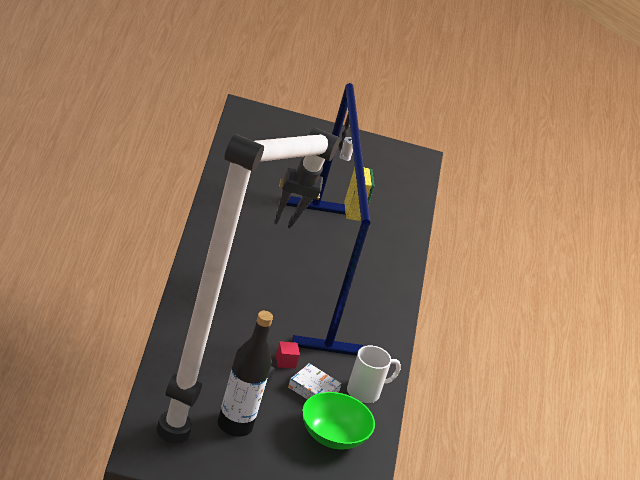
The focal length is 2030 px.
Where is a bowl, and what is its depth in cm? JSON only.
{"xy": [338, 420], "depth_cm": 433.4}
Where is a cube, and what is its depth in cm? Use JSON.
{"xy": [287, 355], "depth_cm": 441.8}
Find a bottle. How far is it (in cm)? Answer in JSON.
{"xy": [247, 381], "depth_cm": 413.9}
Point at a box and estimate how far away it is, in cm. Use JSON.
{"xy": [313, 382], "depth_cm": 438.0}
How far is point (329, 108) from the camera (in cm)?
701.1
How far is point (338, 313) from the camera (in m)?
4.46
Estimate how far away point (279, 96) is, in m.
7.00
